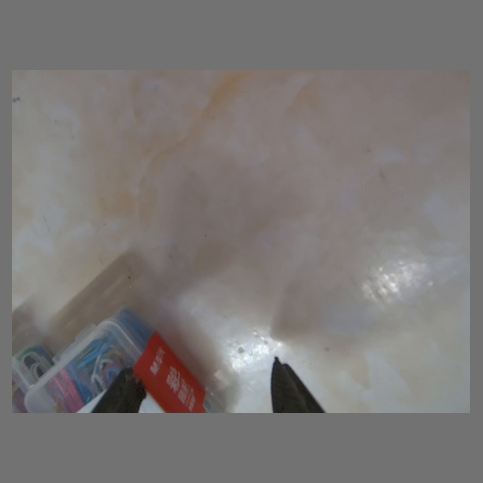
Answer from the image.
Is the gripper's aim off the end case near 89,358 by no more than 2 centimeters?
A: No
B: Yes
A
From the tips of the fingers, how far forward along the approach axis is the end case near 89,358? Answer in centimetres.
1.2 centimeters
